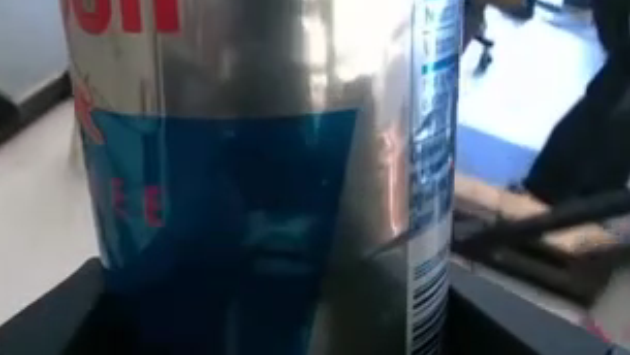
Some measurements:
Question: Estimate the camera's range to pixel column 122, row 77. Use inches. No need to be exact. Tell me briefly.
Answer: 3 inches.

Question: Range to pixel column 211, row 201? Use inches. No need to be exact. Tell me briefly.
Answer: 3 inches from the camera.

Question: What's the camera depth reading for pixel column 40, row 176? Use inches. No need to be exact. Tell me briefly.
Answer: Its depth is about 26 inches.

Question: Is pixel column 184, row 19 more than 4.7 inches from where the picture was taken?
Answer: no

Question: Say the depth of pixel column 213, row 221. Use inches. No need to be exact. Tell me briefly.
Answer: 3 inches.

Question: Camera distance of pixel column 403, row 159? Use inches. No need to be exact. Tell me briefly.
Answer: I'd say 3 inches.

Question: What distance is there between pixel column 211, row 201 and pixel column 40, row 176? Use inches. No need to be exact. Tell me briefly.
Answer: It comes to 26 inches.

